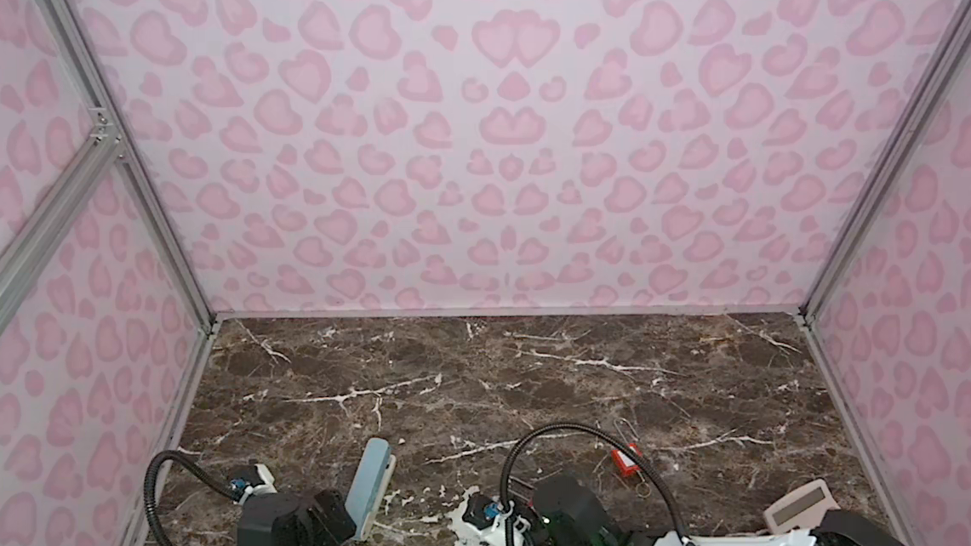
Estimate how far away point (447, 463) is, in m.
1.021
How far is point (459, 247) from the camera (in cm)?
115.1
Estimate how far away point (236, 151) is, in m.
1.007
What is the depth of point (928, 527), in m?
0.973
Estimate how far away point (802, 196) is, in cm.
108.0
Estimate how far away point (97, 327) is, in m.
0.952
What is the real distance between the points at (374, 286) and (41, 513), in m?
0.642
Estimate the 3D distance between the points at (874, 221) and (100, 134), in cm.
121.9
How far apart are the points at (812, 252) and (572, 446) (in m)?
0.583
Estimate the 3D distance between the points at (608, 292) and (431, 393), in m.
0.408
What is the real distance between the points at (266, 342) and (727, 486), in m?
0.841
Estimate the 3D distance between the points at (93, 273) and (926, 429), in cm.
127.1
